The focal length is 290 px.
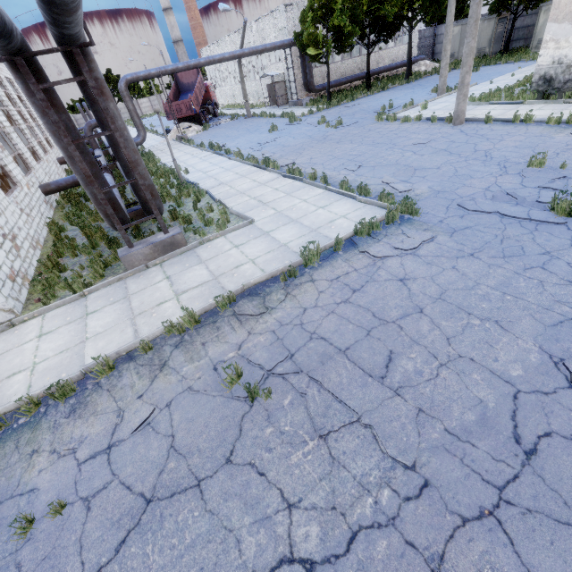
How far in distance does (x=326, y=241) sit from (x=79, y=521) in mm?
6549

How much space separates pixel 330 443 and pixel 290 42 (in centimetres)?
3296

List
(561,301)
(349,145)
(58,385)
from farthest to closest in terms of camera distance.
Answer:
1. (349,145)
2. (58,385)
3. (561,301)

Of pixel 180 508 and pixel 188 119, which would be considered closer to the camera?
pixel 180 508

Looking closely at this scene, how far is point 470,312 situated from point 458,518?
2.97 meters

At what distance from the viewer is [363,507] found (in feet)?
9.78

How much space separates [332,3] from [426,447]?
29.4 meters

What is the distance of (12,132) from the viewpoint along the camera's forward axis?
15359 mm

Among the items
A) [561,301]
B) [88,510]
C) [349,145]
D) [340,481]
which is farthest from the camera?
[349,145]

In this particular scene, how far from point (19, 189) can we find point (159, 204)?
8584mm

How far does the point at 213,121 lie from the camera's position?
3322 cm

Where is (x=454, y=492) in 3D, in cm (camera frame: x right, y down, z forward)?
(173, 211, 294)

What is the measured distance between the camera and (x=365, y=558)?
268 cm

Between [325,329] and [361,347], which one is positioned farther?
[325,329]

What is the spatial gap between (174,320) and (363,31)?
30.5 m

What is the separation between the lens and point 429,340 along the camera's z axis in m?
4.42

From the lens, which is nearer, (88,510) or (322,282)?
(88,510)

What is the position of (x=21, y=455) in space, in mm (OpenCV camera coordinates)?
(-3913, 2501, 4223)

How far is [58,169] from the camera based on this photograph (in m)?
22.2

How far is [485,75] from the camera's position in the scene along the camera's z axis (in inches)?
878

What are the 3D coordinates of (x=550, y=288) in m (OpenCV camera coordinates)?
(4.40, 0.04, 4.75)

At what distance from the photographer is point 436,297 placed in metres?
5.09

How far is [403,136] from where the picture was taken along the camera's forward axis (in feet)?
44.3
